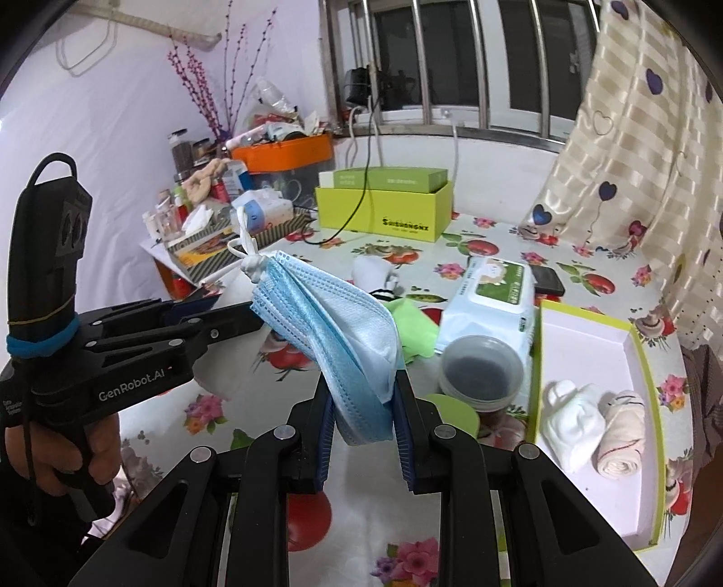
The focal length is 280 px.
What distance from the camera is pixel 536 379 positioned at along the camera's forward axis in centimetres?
22.0

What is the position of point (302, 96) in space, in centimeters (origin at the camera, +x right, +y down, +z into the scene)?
(-17.8, -64.5, 66.0)

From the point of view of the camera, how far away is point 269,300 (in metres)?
0.110

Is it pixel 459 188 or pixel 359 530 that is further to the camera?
pixel 459 188

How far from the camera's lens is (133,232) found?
2.654 feet

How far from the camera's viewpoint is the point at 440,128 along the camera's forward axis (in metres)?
0.533

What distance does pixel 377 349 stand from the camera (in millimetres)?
111

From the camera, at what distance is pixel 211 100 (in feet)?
2.277

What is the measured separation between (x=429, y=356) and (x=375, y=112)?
64.5 centimetres

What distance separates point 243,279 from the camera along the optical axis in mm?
177

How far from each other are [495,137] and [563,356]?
481 mm

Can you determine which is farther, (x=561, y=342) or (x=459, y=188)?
(x=459, y=188)

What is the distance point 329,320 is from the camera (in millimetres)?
102

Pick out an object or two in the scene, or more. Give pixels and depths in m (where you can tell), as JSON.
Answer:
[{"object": "phone", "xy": [547, 280], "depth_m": 0.367}, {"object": "cream roll", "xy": [622, 436]}, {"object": "round lidded tub", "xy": [481, 370], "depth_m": 0.198}, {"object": "white roll", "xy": [572, 420], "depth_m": 0.148}, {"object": "green cloth", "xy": [414, 325], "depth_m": 0.312}, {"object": "lime-edged tray", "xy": [642, 366]}]

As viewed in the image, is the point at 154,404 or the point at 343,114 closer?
the point at 154,404

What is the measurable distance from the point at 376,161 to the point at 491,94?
36.0 centimetres

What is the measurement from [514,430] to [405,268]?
0.966ft

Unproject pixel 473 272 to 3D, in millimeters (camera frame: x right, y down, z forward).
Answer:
(126, -38, 293)
